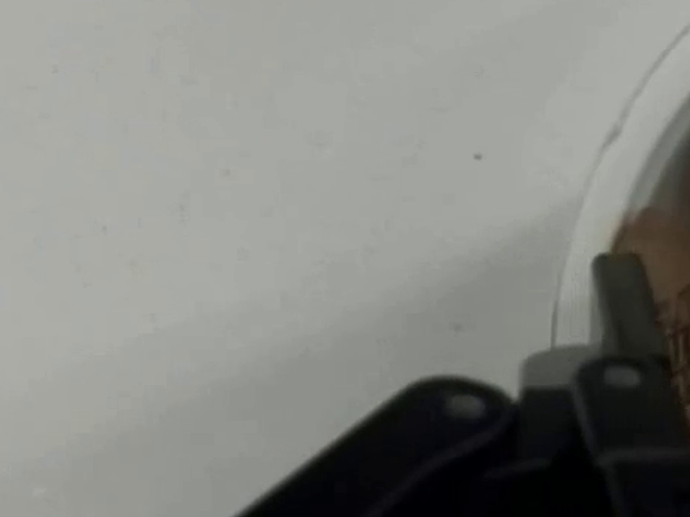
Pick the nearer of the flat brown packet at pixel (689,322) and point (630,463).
point (630,463)

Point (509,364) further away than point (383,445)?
yes

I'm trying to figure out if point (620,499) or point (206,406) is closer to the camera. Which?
point (620,499)

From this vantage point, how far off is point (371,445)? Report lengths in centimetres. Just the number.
11.5

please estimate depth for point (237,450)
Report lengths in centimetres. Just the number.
24.6

